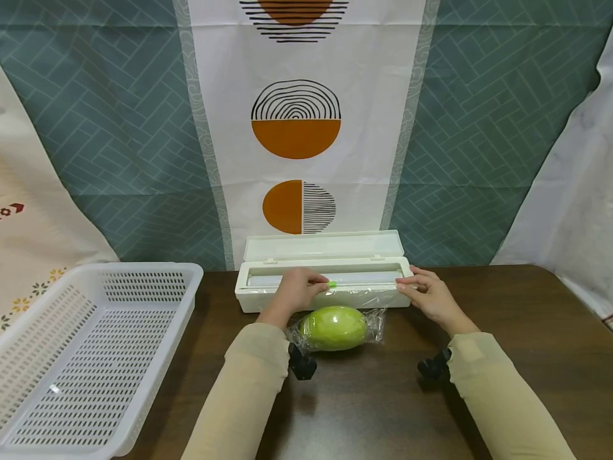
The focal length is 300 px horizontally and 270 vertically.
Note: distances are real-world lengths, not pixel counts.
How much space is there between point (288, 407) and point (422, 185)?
0.493 meters

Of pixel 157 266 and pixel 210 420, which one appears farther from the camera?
pixel 157 266

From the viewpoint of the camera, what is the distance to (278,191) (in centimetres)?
61.9

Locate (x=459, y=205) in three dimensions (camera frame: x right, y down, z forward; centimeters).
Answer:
(31.3, -5.7, 61.1)

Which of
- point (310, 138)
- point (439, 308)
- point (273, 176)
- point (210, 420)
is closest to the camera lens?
point (210, 420)

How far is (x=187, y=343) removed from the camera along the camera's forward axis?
55.1cm

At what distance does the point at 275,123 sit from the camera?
1.688 feet

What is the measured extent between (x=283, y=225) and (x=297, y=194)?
3.81 inches

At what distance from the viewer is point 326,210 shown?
2.073 ft

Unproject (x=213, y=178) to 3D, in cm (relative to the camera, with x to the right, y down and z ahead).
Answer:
(-17.3, -10.7, 56.3)

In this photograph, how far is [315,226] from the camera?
662 millimetres

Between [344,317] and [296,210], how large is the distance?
262mm

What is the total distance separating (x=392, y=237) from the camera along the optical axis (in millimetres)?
640

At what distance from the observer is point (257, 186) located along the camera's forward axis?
60.4 centimetres

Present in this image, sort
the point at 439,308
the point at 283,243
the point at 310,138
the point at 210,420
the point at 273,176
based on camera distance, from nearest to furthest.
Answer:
1. the point at 210,420
2. the point at 439,308
3. the point at 310,138
4. the point at 273,176
5. the point at 283,243

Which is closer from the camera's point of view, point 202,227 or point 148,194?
point 148,194

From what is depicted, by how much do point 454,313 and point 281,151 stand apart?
0.421 metres

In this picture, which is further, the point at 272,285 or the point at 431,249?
the point at 431,249

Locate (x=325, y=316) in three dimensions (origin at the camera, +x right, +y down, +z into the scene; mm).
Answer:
(32, 160, 503)

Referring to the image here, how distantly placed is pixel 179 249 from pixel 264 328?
0.384m

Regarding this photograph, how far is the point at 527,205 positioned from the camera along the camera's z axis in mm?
601

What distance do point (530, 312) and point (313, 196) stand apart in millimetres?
486

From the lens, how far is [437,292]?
19.59 inches
